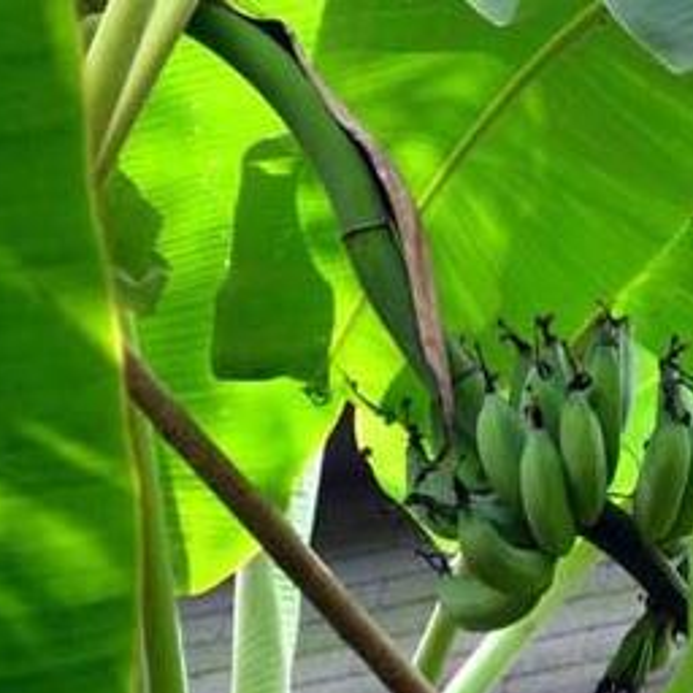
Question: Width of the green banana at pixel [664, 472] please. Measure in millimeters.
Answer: 40 millimeters

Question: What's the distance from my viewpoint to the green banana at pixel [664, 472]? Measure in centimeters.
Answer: 286.5 centimeters

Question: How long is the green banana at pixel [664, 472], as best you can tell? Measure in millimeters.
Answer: 126 millimeters

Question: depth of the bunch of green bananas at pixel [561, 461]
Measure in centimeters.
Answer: 276.1 centimeters

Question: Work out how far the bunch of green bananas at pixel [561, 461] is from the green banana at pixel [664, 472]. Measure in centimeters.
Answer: 13.5 centimeters

